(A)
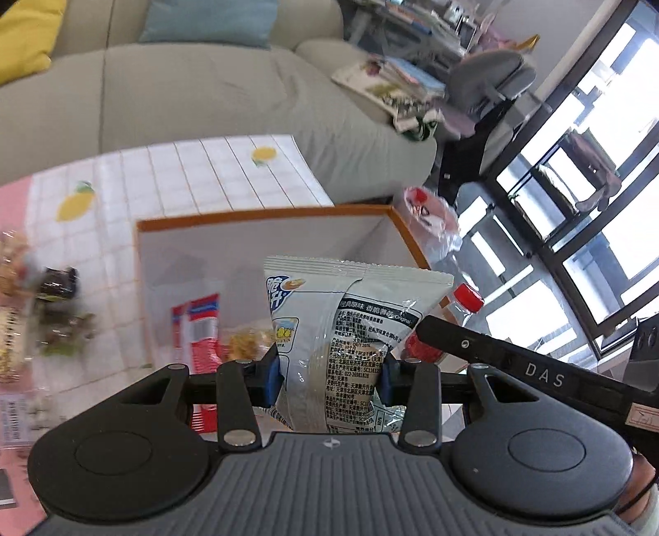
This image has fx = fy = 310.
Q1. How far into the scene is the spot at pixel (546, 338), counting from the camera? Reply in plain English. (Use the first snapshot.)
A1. The image puts the spot at pixel (546, 338) at a depth of 65.3 inches.

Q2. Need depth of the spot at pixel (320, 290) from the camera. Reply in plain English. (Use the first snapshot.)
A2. Relative to the camera, the spot at pixel (320, 290) sits at a depth of 4.8 inches.

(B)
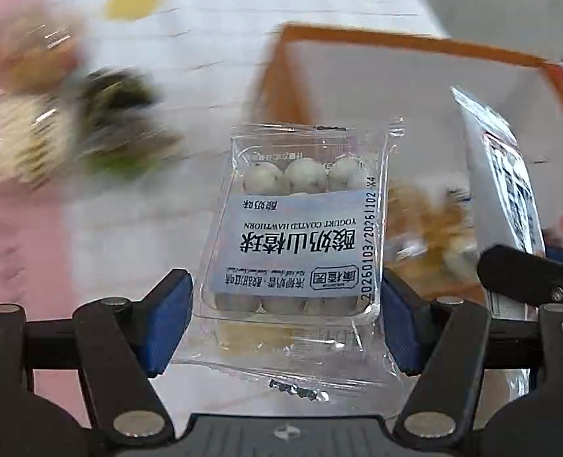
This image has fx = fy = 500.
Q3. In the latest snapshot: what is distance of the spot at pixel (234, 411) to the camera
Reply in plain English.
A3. The image puts the spot at pixel (234, 411) at a depth of 12.2 inches.

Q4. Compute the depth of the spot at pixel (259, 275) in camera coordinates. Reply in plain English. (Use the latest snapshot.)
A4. The scene depth at the spot at pixel (259, 275) is 5.5 inches.

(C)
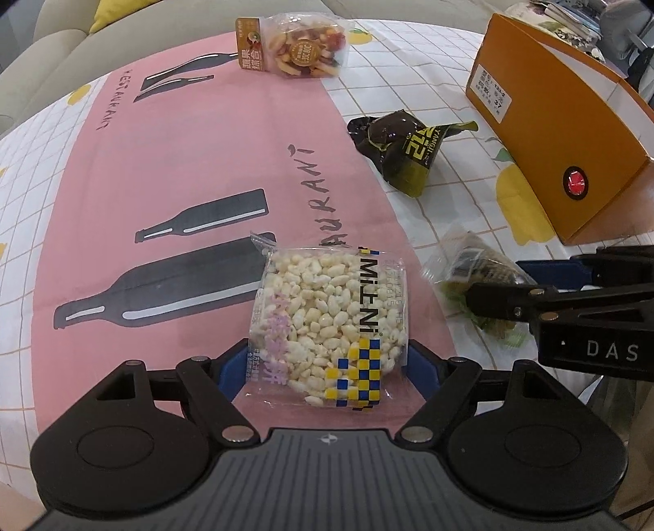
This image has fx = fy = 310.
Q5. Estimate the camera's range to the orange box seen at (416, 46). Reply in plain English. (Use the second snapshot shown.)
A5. The estimated depth of the orange box seen at (416, 46) from the camera is 14.7 inches.

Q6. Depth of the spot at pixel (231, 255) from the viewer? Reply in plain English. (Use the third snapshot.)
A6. The scene depth at the spot at pixel (231, 255) is 7.1 inches.

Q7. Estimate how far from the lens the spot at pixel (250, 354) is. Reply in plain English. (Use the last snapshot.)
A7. The spot at pixel (250, 354) appears at a camera distance of 5.1 inches.

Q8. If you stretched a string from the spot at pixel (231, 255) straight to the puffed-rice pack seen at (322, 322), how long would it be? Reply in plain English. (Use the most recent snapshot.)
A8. Going straight from the spot at pixel (231, 255) to the puffed-rice pack seen at (322, 322) covers 3.2 inches.

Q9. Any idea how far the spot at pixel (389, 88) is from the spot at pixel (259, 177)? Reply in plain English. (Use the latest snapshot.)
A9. The estimated distance from the spot at pixel (259, 177) to the spot at pixel (389, 88) is 7.1 inches.

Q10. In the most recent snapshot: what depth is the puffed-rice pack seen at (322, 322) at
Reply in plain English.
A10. The depth of the puffed-rice pack seen at (322, 322) is 5.3 inches.

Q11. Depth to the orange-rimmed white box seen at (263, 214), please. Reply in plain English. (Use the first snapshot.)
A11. The camera's distance to the orange-rimmed white box seen at (263, 214) comes out to 11.1 inches.

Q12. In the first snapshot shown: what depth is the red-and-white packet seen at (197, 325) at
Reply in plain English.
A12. The red-and-white packet seen at (197, 325) has a depth from the camera of 10.9 inches.

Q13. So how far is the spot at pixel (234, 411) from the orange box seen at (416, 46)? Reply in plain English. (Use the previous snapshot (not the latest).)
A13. The straight-line distance between the spot at pixel (234, 411) and the orange box seen at (416, 46) is 12.2 inches.

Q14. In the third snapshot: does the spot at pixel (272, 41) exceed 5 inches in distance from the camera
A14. Yes.

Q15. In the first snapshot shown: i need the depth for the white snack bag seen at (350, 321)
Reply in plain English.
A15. The z-distance from the camera to the white snack bag seen at (350, 321) is 4.6 inches.

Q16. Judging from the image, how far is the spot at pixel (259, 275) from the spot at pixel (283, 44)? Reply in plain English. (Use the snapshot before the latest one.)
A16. The spot at pixel (283, 44) lies at a distance from the spot at pixel (259, 275) of about 9.3 inches.

